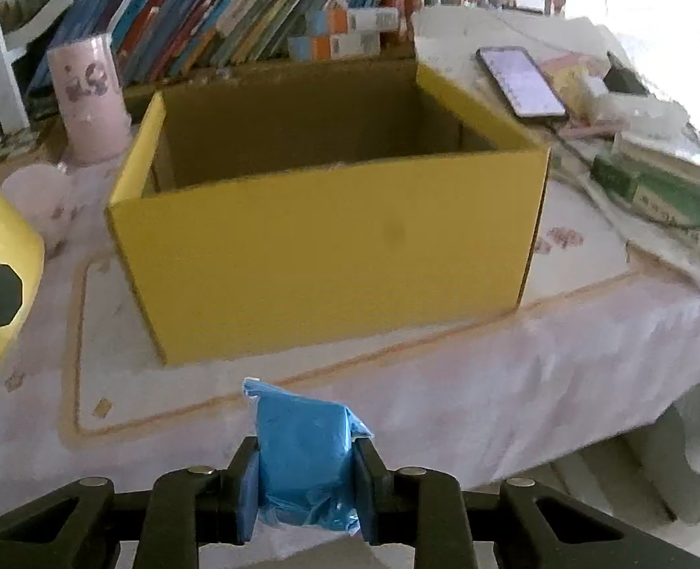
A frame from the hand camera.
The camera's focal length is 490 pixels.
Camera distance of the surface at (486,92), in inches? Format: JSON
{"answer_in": 23.1}
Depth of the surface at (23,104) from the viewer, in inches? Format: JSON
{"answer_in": 24.1}
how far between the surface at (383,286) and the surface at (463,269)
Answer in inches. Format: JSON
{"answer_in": 2.0}
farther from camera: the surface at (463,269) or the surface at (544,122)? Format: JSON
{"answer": "surface at (544,122)"}
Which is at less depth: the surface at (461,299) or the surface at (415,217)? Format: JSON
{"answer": "surface at (415,217)"}
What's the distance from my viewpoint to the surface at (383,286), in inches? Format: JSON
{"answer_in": 11.3}
